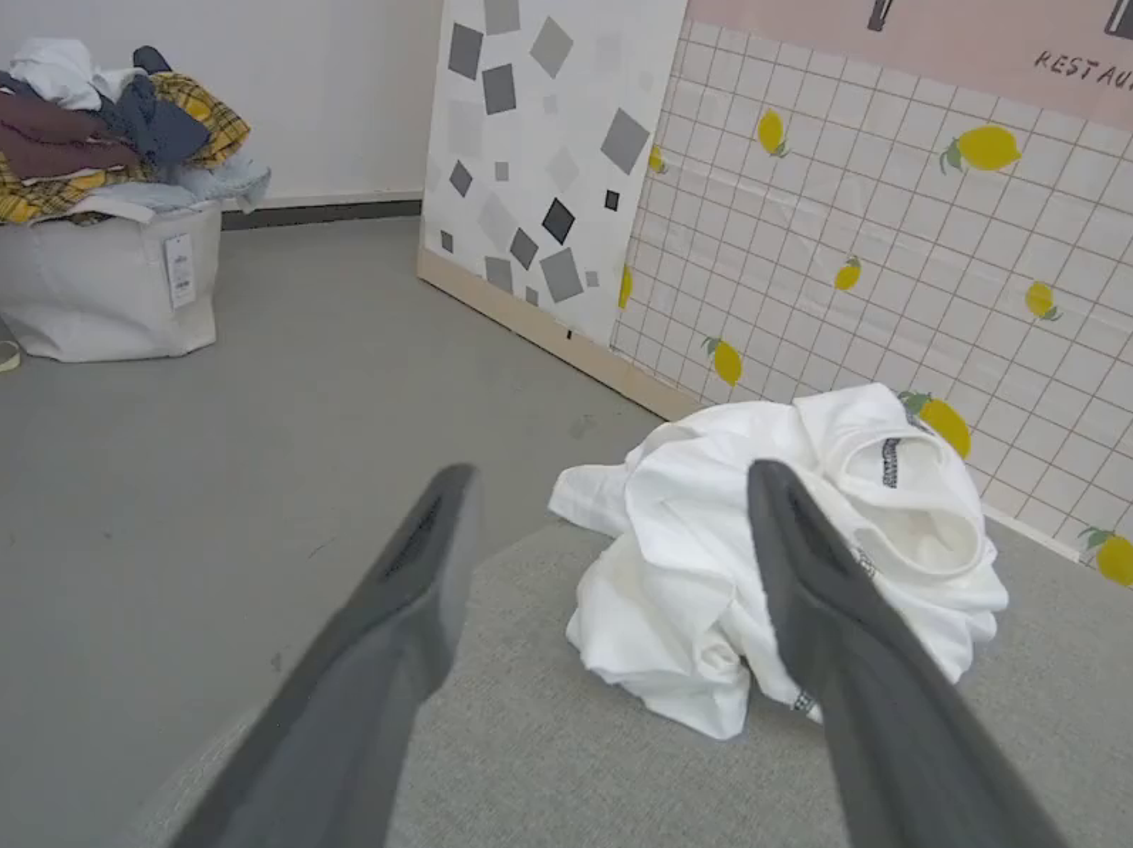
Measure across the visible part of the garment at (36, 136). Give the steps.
Actual size ~ 10.2 cm
Edge pixels: (22, 177), (48, 102)
Size in the image = sqrt((48 - 22)**2 + (177 - 102)**2) = 79 px
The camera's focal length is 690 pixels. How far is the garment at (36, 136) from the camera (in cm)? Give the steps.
Depth = focal length * actual size / size in the image = 690 * 10.2 / 79 = 89.1 cm
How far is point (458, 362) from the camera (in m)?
1.312
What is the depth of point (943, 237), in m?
0.875
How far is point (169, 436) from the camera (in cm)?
97.5
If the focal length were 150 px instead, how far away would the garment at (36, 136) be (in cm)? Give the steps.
Depth = focal length * actual size / size in the image = 150 * 10.2 / 79 = 19.4 cm
